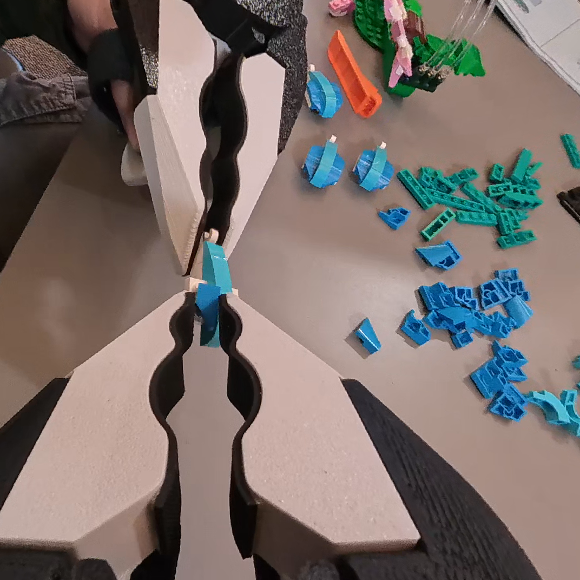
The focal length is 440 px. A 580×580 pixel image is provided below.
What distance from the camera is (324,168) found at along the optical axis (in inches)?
11.27

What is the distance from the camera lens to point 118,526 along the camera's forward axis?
0.06m

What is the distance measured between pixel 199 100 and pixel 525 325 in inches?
10.04

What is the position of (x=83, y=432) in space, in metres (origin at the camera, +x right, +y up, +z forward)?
(-0.039, -0.027, 0.073)

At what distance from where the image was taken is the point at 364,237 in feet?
0.98

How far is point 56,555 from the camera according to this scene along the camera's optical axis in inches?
2.11

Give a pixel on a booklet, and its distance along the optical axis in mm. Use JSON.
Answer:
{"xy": [565, 13], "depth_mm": 532}

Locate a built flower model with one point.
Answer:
(413, 2)

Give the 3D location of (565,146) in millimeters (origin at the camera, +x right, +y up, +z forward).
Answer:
(218, 114, 430)

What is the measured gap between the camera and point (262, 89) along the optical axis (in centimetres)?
19.6

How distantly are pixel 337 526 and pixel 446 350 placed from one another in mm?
232

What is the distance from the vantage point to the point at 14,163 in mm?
296

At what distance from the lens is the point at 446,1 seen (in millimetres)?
465

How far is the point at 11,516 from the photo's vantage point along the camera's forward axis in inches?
2.24
